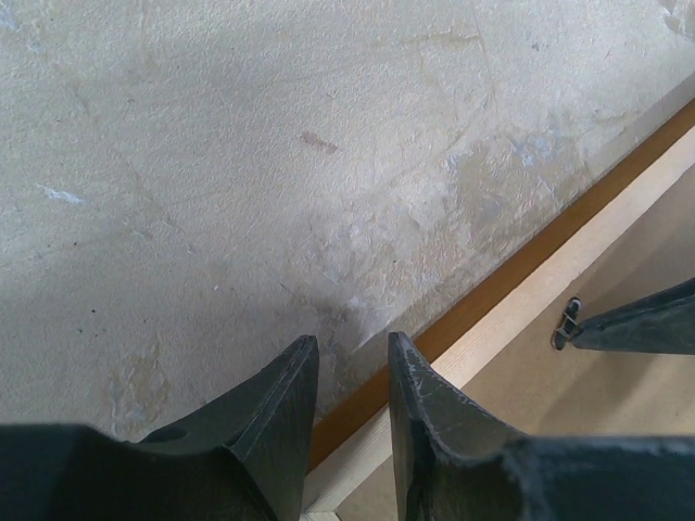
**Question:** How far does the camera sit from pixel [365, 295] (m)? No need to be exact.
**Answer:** roughly 0.16 meters

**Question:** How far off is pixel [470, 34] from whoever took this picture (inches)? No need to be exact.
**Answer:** roughly 7 inches

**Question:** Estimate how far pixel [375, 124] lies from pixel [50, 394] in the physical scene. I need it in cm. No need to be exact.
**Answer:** roughly 12 centimeters

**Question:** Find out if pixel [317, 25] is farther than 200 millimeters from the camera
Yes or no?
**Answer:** no

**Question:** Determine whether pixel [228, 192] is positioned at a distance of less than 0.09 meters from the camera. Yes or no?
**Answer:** no

